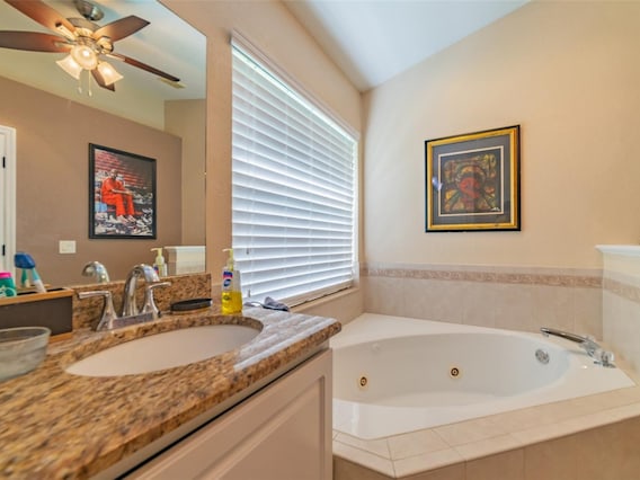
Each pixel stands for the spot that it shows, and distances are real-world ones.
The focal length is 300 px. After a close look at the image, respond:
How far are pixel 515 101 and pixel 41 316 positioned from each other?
2.67m

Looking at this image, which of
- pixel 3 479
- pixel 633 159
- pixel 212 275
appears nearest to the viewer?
pixel 3 479

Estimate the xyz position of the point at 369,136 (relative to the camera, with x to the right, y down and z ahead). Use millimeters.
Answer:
(432, -905, 2600)

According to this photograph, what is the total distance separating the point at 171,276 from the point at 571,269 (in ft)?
7.59

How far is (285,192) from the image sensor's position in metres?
1.71

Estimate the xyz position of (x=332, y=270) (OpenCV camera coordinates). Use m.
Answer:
(0.10, 0.23, 2.25)

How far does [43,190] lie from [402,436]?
1307 millimetres

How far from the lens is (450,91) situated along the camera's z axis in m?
2.25

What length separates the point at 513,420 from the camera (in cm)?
109

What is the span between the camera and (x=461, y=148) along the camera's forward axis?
2.20 meters

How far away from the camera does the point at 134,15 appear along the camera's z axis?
97cm

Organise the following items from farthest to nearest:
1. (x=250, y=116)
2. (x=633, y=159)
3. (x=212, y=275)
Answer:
(x=633, y=159), (x=250, y=116), (x=212, y=275)

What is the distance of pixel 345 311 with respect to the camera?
2285mm

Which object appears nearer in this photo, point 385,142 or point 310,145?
point 310,145

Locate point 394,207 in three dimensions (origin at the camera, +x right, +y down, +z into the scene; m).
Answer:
(0.63, -0.27, 2.47)

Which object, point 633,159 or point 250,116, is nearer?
point 250,116

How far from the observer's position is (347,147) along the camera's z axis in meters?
2.45

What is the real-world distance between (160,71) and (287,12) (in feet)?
3.25

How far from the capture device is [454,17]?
1.95 metres

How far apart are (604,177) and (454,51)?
1.34m

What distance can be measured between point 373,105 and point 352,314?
180 cm

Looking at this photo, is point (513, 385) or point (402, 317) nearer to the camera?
point (513, 385)

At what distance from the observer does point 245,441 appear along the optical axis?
0.59 metres
